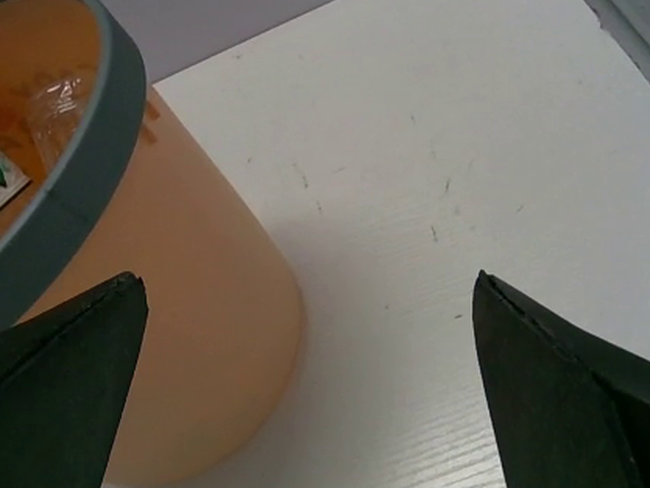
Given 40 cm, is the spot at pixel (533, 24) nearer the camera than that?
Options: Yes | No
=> No
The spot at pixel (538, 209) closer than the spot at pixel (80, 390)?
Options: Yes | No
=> No
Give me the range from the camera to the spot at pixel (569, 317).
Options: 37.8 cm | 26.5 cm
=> 37.8 cm
